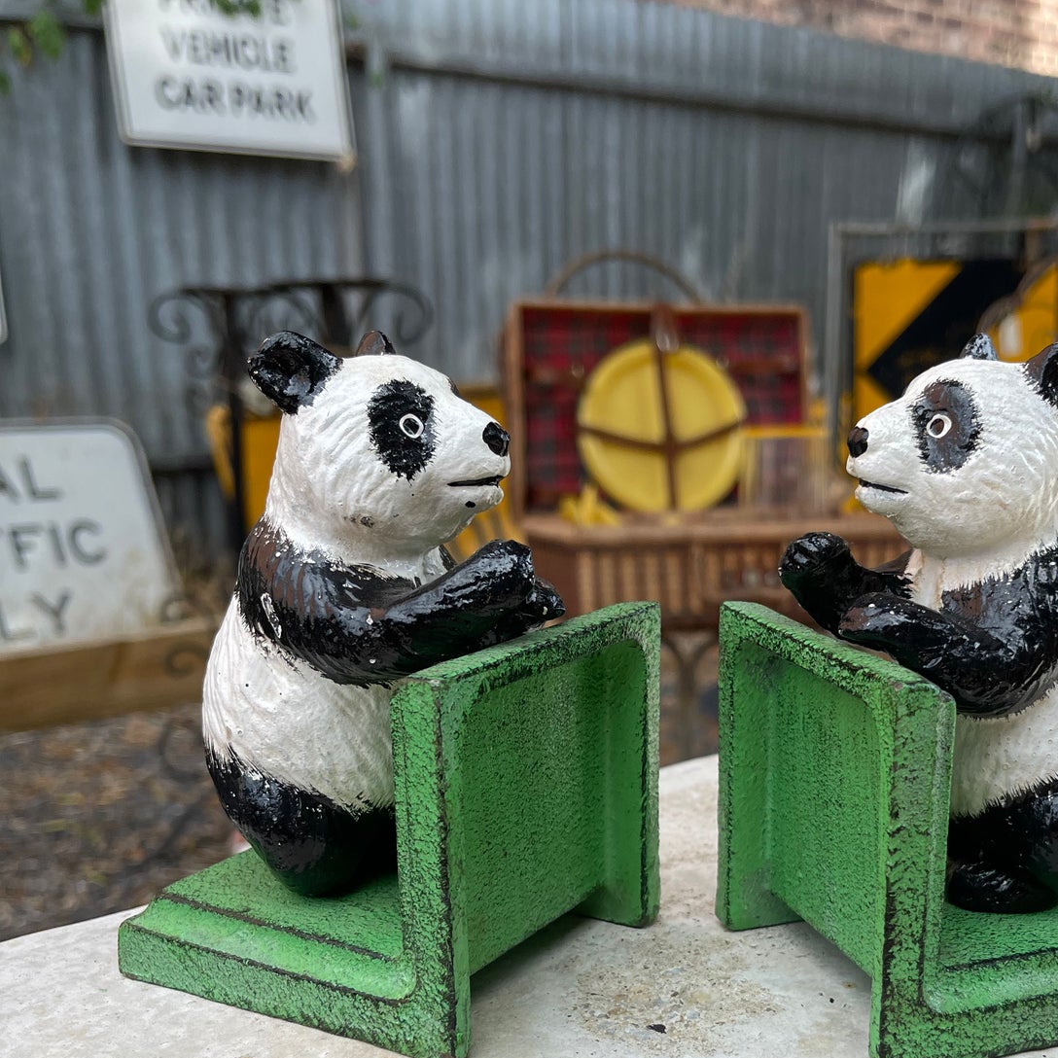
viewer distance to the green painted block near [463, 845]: 0.34 meters.
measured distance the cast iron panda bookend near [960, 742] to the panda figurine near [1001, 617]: 0.03 meters.
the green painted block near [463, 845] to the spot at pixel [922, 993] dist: 0.09 meters.
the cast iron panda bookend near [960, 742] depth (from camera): 0.36 meters.
